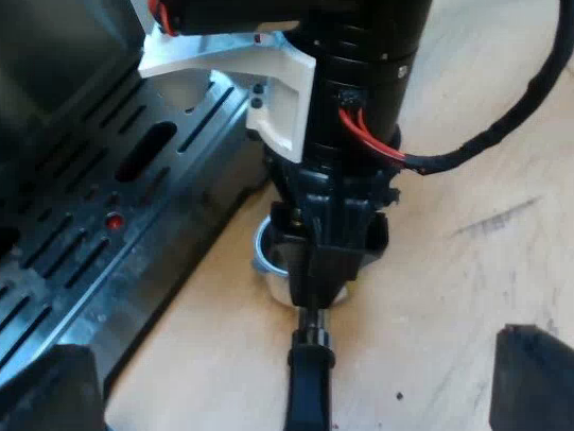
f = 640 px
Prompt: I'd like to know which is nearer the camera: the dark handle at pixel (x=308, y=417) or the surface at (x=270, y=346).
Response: the dark handle at pixel (x=308, y=417)

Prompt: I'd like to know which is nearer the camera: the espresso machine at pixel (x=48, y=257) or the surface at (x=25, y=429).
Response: the surface at (x=25, y=429)

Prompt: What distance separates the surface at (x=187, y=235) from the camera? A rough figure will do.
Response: 38 centimeters

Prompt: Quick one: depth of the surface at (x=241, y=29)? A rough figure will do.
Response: 24 centimeters

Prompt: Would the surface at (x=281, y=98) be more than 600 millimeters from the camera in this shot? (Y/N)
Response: N

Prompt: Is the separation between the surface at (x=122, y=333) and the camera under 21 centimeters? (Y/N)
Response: N

